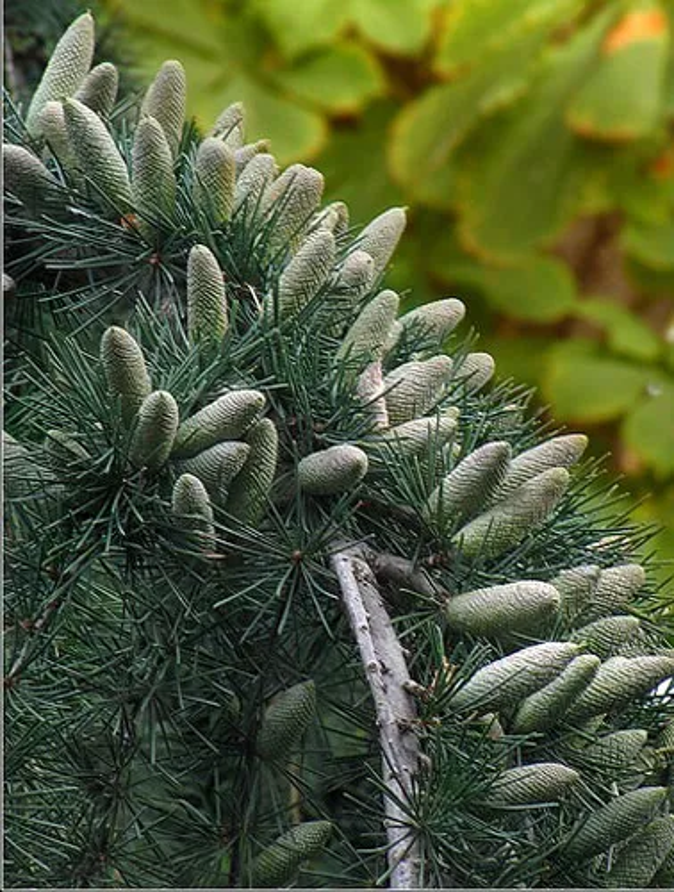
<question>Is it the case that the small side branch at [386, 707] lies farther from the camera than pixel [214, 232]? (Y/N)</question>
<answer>N.</answer>
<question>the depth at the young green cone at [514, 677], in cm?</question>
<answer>Estimated at 77.5 centimetres.</answer>
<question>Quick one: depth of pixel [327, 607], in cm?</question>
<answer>It's about 85.2 centimetres away.</answer>
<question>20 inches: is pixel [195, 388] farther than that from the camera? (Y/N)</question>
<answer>Y.</answer>
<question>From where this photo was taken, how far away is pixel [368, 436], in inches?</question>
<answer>Pixel [368, 436] sits about 33.6 inches away.</answer>
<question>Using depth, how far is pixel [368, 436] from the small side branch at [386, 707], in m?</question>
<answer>About 0.124 metres, straight-line.</answer>
